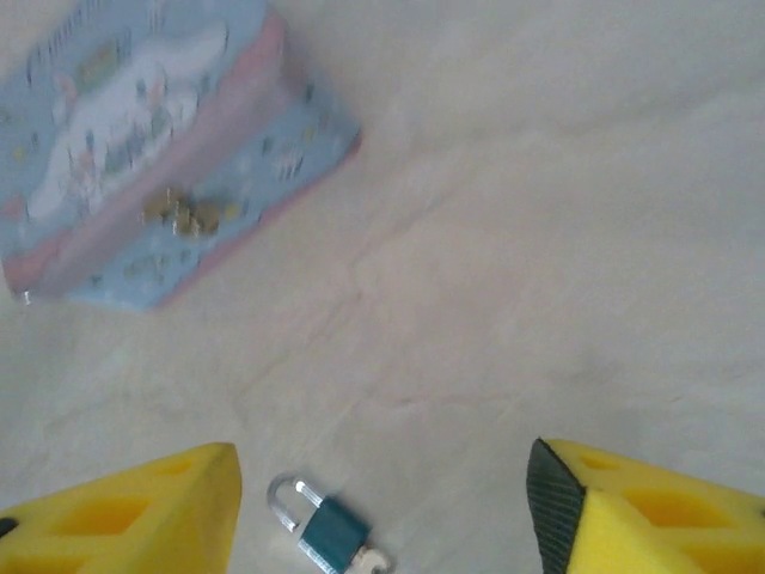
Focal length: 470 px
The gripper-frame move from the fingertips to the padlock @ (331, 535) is 22 mm left, 120 mm down and 72 mm forward.
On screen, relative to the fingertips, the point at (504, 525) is lower.
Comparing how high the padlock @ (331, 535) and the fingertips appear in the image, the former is lower.
